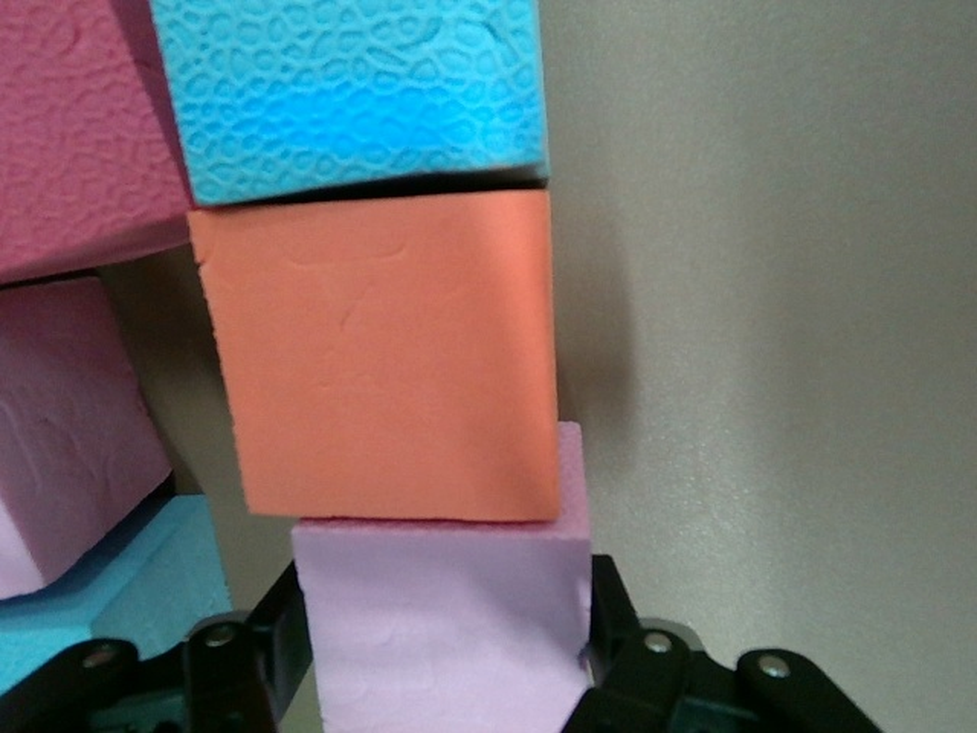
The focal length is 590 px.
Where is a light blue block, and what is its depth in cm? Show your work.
Location: (303, 95)
Opposite edges: (174, 103), (541, 78)
Size in pixels = √((541 - 174)² + (103 - 78)²) = 368 px
Physical size ≈ 5.8 cm
Depth = focal length · physical size / size in pixels = 590 · 5.8 / 368 = 9.3 cm
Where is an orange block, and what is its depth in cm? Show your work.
Location: (385, 324)
Opposite edges: (222, 366), (553, 354)
Size in pixels = √((553 - 222)² + (366 - 354)²) = 331 px
Physical size ≈ 6.0 cm
Depth = focal length · physical size / size in pixels = 590 · 6.0 / 331 = 10.7 cm
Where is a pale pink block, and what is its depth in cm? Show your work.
Location: (83, 457)
Opposite edges: (84, 278), (84, 552)
Size in pixels = 552 - 278 = 274 px
Physical size ≈ 7.2 cm
Depth = focal length · physical size / size in pixels = 590 · 7.2 / 274 = 15.5 cm
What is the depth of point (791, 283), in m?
0.150
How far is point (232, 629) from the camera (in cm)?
11.5
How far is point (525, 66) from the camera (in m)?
0.087
